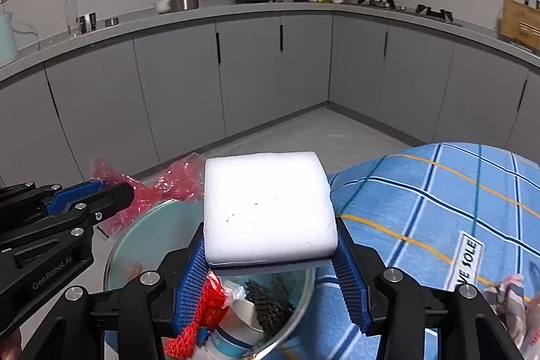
Input: To grasp the white foam block, what opening width is needed (millimeters)?
Output: 54 mm
Input: How far away does the white foam block sit from the point where this was shot (millimeters)?
Output: 111 mm
Input: please estimate depth for the paper cup at (x=238, y=331)
(Unit: millimeters)
Output: 289 mm
Input: Give me the range from the camera to the pink plastic bag at (x=180, y=182). (Unit: millimeters)
Output: 232 mm
